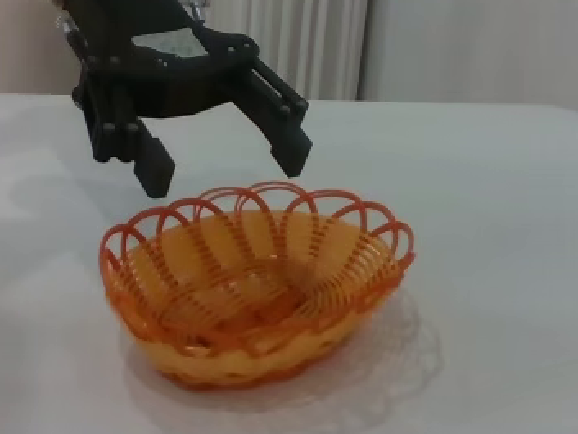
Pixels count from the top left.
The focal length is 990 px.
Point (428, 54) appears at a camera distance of 149.6 centimeters.
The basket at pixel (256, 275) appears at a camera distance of 53.9 centimeters.
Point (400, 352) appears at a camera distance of 52.0 centimeters.
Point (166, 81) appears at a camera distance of 44.1 centimeters.
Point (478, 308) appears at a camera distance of 57.3 centimeters.
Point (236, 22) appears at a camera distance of 172.8 centimeters.
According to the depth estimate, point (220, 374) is 45.3 centimeters from the camera.
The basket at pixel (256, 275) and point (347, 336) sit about 5.9 centimeters from each other.
